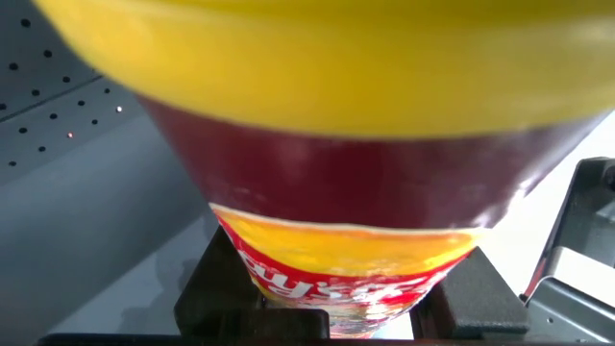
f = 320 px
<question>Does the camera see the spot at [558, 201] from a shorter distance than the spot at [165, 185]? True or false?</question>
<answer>false</answer>
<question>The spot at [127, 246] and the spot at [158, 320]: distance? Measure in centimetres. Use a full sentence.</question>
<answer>The spot at [127, 246] and the spot at [158, 320] sit about 6.7 cm from each other.</answer>
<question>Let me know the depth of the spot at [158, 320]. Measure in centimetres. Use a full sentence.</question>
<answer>The z-distance from the camera to the spot at [158, 320] is 22.0 cm.</answer>
